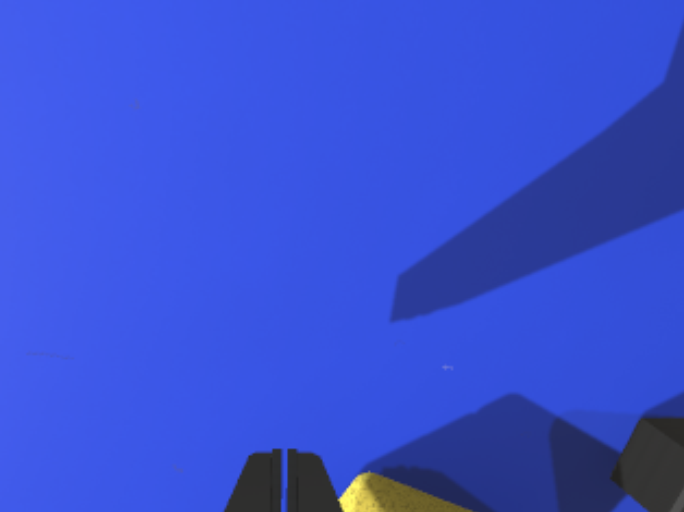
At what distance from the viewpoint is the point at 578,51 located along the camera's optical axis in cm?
11.7

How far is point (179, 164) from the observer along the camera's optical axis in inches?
3.73

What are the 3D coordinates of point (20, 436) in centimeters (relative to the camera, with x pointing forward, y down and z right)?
(9.9, 3.1, -5.6)

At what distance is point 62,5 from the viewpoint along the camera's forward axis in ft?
0.27

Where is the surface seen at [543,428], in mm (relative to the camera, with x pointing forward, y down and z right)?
(154, 43, 49)

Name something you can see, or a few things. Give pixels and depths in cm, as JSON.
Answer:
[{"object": "block", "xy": [680, 469], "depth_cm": 15.5}]

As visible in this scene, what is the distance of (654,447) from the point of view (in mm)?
161

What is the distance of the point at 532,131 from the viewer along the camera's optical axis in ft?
0.39

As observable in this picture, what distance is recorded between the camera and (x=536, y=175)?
0.12m

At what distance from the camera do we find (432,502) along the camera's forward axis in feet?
0.46

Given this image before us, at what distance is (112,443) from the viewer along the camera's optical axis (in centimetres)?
10.7

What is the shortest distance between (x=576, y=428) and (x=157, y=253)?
0.12 meters
